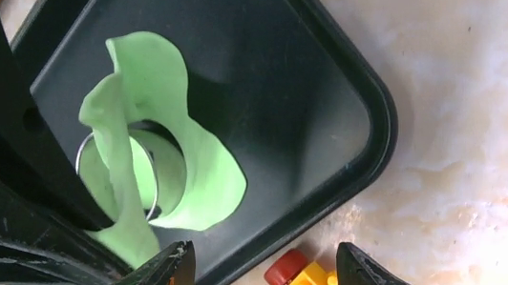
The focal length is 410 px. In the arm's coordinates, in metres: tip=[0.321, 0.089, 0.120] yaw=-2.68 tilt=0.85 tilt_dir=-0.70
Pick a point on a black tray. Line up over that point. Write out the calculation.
Black tray: at (289, 98)
Going straight down, the gripper lands at: (329, 215)
Gap right in the picture ≈ -0.032 m
Gap up in the picture ≈ 0.065 m
Picture right, in the arm's axes = (cos(yaw), sin(yaw)) = (cos(-2.68), sin(-2.68)) = (-0.895, -0.445)
Picture up, in the arm's axes = (-sin(yaw), cos(yaw)) = (0.445, -0.895)
Move = gap right × picture right + gap up × picture up = -0.032 × (-0.895, -0.445) + 0.065 × (0.445, -0.895) = (0.058, -0.044) m
Goal = tip + move = (0.321, 0.089) + (0.058, -0.044) = (0.379, 0.045) m
Length of the move = √(0.058² + (-0.044)²) = 0.073 m
Lined up before the move (within 0.02 m)? 0.073 ≥ 0.02, so no
